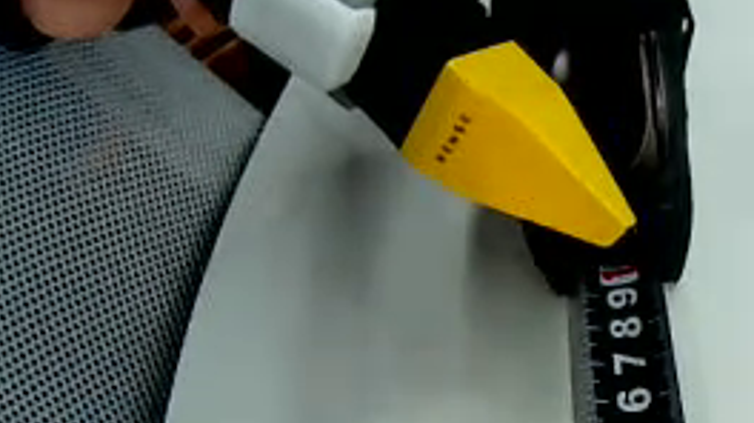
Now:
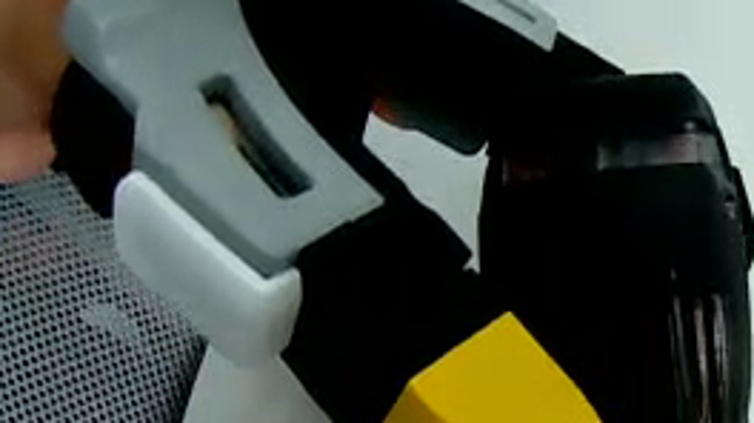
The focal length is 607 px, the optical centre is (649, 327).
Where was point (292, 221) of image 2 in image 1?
out of view
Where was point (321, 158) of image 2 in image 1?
out of view
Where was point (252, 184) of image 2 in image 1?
out of view
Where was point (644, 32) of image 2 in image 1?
out of view
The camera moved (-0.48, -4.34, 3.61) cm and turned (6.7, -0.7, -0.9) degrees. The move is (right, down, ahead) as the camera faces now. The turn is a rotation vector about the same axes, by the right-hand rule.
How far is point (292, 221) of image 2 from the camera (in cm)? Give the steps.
In image 1: out of view, so can't triangulate
Depth by eye ≈ 6.8 cm
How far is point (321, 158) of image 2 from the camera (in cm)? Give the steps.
In image 1: out of view, so can't triangulate
Depth by eye ≈ 7.5 cm
